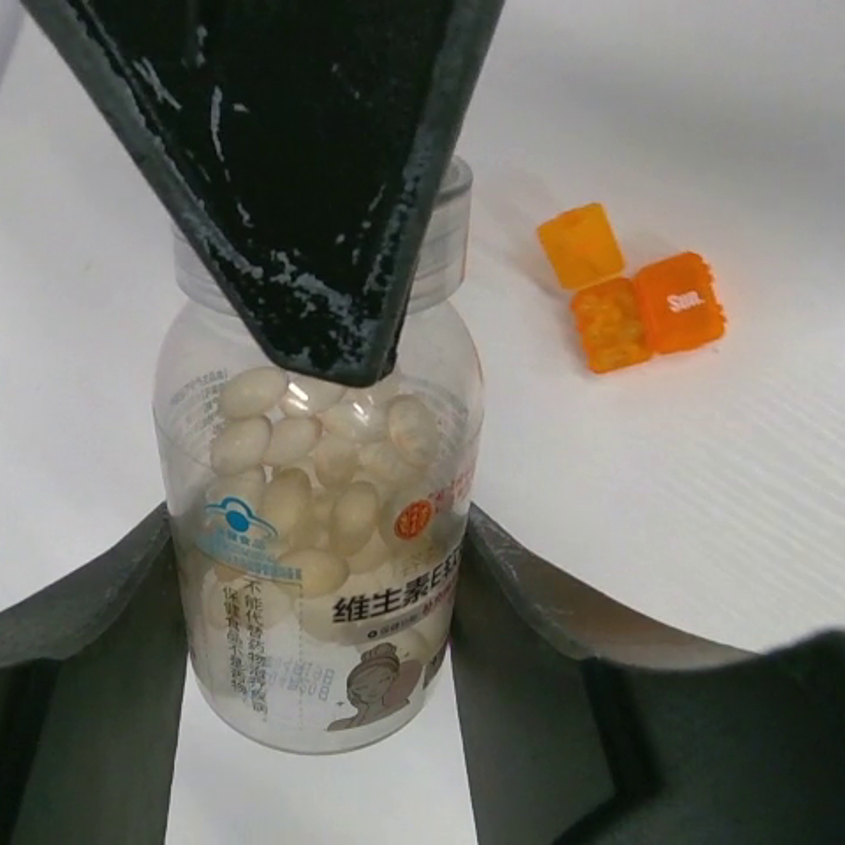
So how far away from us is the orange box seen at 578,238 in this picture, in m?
0.292 m.
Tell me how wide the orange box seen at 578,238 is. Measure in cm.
2.8 cm.
